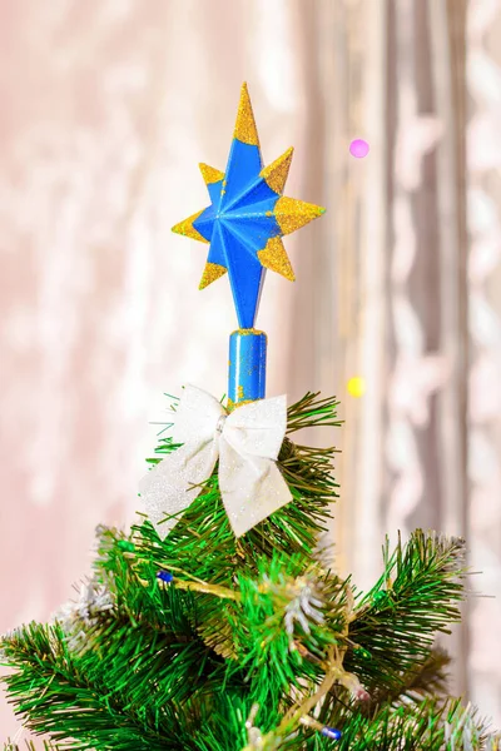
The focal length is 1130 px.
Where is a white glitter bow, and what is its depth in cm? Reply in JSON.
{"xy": [234, 454], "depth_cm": 64.3}
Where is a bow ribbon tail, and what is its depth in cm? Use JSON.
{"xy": [175, 483], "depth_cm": 65.6}
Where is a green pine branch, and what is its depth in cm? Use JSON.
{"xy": [407, 608], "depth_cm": 65.6}
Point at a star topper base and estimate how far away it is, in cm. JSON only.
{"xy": [247, 367], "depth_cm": 66.5}
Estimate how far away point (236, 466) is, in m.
0.639
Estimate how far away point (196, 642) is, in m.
0.634
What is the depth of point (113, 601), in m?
0.595
